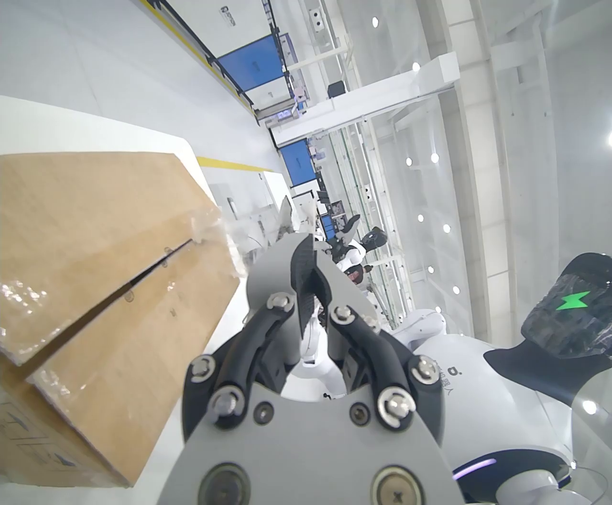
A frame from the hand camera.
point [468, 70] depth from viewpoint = 5.85 m.
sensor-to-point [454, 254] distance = 7.99 m.
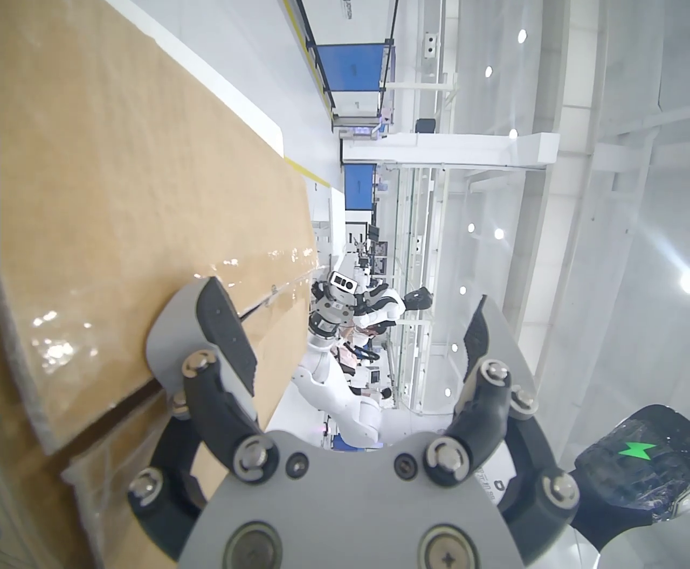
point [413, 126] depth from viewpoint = 7.28 m.
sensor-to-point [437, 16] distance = 5.77 m.
